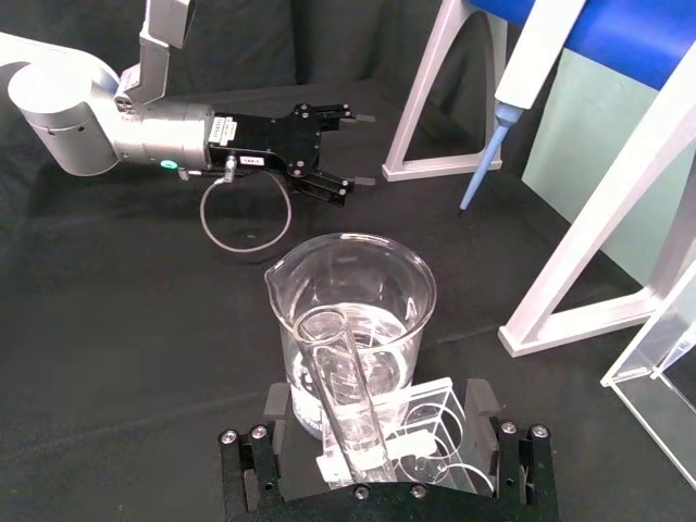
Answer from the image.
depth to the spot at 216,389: 12.7 inches.
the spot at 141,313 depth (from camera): 14.7 inches.
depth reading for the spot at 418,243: 18.5 inches.
